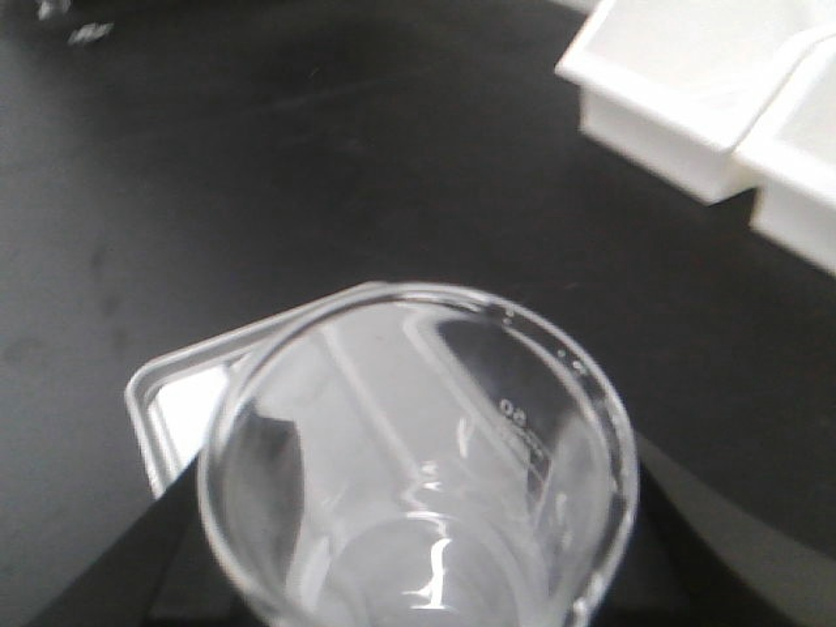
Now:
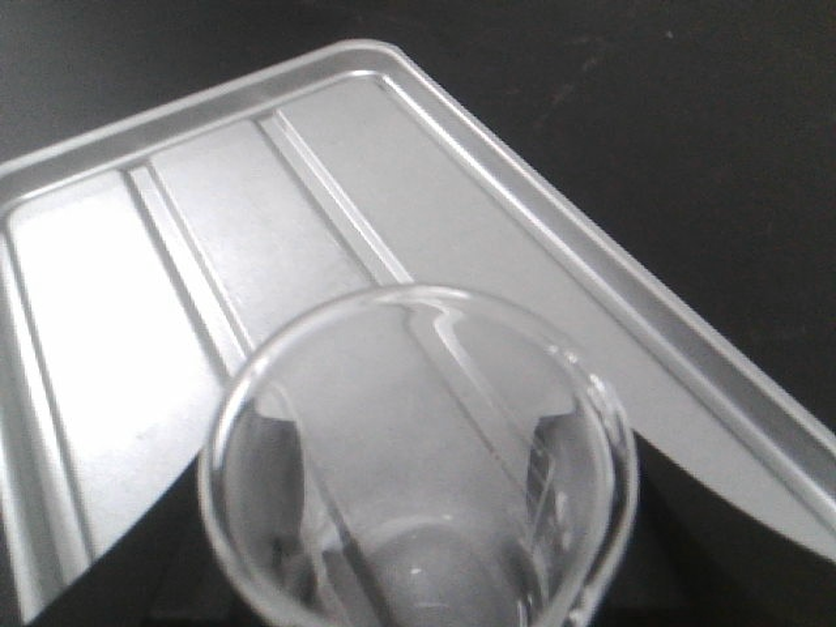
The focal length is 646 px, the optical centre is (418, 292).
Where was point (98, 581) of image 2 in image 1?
on the gripper
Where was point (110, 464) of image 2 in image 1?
hidden
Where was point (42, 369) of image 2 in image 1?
hidden
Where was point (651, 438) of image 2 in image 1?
hidden
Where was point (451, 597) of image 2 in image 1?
out of view
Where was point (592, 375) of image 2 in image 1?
[508, 508]
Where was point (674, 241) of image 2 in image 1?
hidden
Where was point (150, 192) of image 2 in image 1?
hidden
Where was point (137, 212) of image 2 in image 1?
hidden
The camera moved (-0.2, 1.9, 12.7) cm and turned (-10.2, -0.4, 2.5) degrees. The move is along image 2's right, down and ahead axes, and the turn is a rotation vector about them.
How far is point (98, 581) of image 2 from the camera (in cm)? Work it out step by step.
Same point in image 1: it moves with the camera, so can't triangulate
Depth ≈ 7.0 cm
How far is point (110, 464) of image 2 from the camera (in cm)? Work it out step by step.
Same point in image 1: hidden, so can't triangulate
Depth ≈ 16.6 cm
